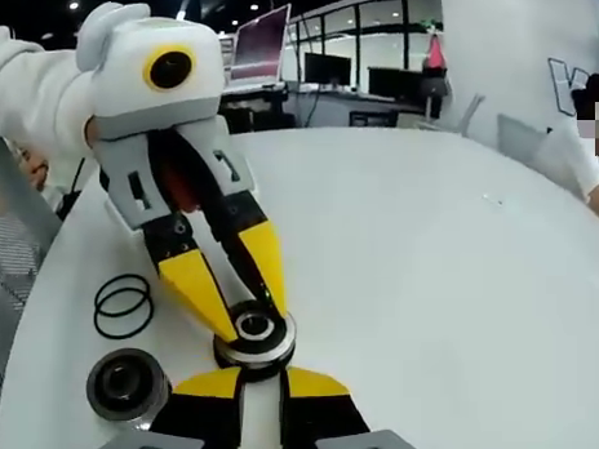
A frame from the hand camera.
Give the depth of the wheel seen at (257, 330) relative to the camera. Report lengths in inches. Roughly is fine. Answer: 5 in
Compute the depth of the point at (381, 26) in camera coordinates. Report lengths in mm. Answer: 2732 mm
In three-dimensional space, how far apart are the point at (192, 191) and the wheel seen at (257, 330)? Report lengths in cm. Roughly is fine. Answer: 9 cm
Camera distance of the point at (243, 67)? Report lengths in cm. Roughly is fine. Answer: 76 cm
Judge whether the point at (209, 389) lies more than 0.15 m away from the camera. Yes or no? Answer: No
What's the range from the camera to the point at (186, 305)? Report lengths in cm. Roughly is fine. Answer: 11 cm
